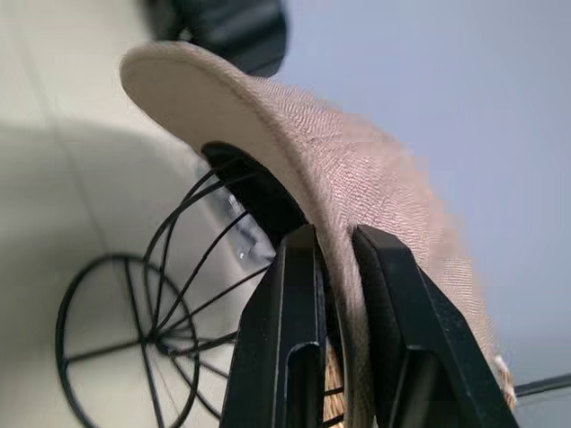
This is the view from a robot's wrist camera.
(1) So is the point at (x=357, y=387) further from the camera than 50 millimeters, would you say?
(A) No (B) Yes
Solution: (B) Yes
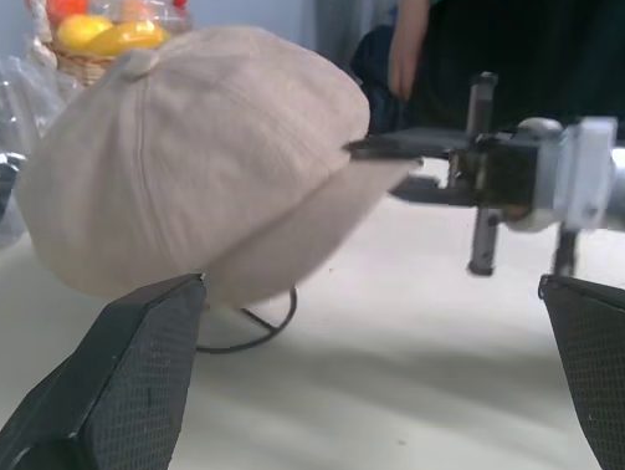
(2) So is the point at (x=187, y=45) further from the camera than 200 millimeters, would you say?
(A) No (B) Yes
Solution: (B) Yes
